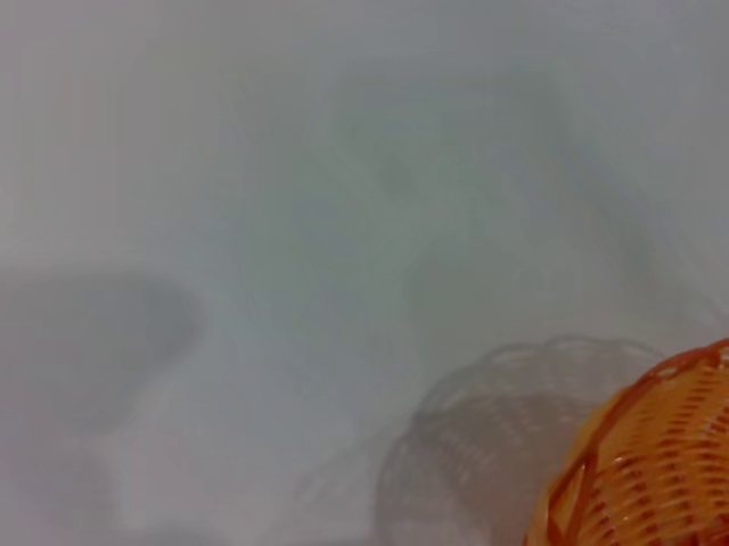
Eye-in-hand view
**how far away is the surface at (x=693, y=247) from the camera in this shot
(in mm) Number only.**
321

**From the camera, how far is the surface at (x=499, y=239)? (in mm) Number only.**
284

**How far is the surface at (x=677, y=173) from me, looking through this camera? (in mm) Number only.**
332

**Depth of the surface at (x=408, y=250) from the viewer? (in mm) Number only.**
267

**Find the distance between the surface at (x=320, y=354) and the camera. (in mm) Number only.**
242

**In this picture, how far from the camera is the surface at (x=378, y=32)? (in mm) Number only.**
294

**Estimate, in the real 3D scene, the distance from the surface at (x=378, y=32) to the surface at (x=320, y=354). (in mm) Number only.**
142

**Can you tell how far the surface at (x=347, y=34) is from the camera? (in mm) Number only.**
288

